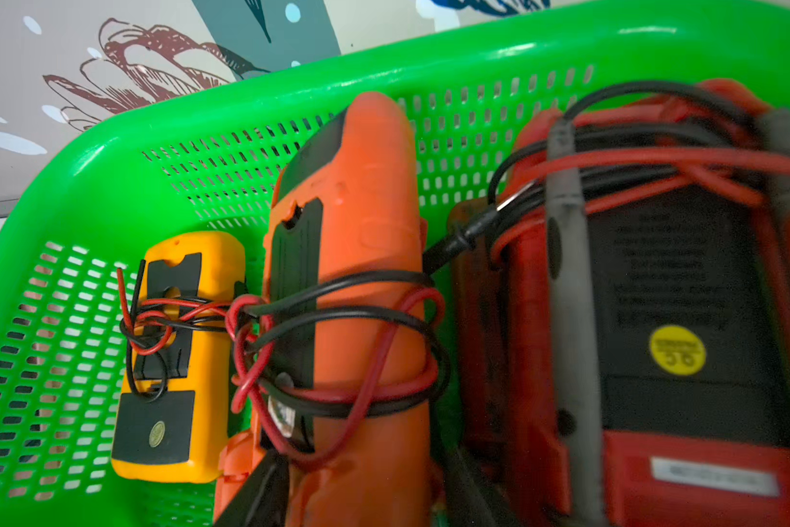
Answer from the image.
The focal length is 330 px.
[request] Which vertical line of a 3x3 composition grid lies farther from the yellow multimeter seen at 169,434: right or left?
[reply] right
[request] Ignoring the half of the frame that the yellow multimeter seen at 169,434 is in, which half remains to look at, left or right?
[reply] right
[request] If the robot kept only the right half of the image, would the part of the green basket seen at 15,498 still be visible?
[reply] no
